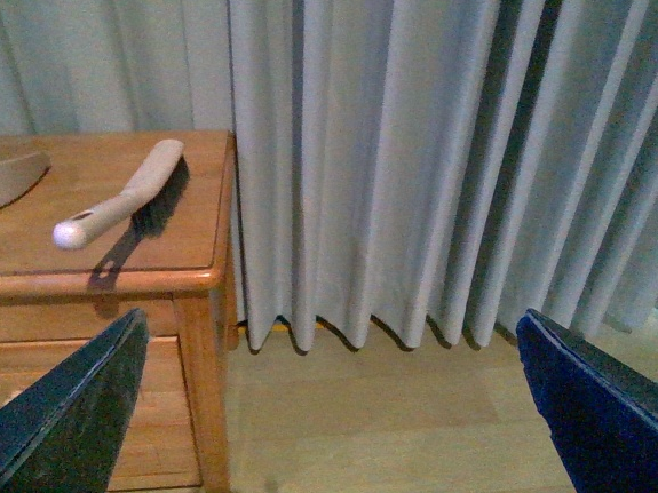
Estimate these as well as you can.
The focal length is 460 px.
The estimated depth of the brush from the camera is 47 centimeters.
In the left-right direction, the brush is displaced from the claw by 16 centimeters to the left.
